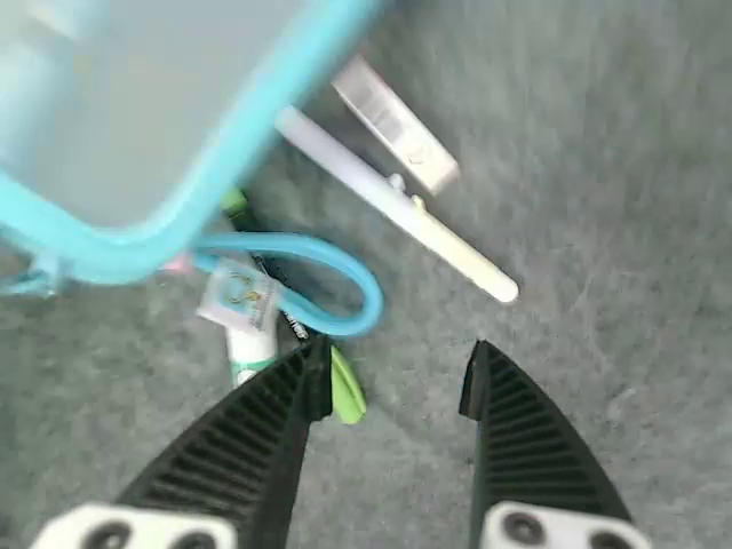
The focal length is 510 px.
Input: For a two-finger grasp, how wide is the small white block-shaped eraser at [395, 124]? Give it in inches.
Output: ~0.7 in
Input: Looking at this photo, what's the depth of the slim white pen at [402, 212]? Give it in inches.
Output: ~9.1 in
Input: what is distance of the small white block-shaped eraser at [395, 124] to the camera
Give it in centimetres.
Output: ~22.4 cm
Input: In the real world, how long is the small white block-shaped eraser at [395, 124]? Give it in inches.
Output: ~2.6 in
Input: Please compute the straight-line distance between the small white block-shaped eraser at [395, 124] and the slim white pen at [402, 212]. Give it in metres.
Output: ~0.038 m
